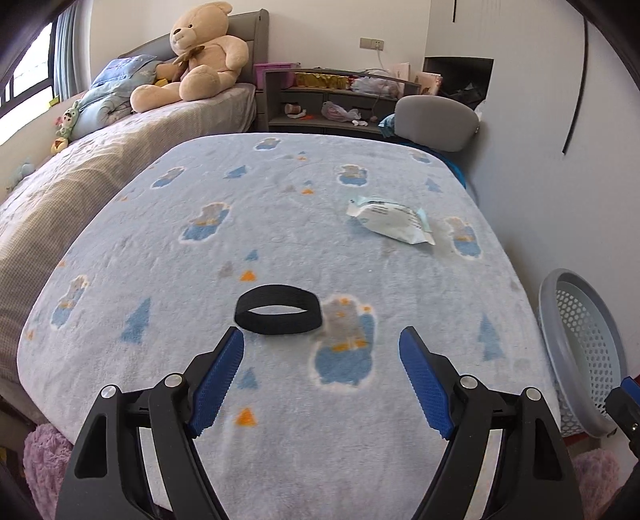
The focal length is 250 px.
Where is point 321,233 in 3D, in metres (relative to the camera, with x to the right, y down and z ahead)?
(0.000, -0.046, 0.282)

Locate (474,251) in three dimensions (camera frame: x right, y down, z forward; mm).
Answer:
(203, -30, 281)

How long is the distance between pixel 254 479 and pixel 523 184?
2.896ft

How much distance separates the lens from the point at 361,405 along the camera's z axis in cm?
15.8

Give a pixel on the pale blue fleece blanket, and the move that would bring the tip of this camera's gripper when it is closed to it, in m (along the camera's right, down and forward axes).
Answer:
[279,223], offset (-0.050, -0.094, 0.159)

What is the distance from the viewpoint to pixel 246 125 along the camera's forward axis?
1220 millimetres

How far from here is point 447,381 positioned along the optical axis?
2.87 inches

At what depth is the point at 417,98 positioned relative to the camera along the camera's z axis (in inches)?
26.18

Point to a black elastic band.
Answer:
(277,309)

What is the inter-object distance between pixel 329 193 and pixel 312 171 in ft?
0.263

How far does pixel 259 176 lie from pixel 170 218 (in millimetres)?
157

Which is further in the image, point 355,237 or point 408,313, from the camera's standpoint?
point 355,237

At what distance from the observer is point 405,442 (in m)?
0.137

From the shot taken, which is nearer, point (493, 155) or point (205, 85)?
point (493, 155)

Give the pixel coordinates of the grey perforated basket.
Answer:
[576,332]

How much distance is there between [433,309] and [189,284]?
0.785 ft

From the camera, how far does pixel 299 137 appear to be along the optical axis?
52.4 cm

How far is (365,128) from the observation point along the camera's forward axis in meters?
1.093

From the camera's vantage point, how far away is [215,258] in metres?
0.246

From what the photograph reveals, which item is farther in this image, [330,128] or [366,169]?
[330,128]
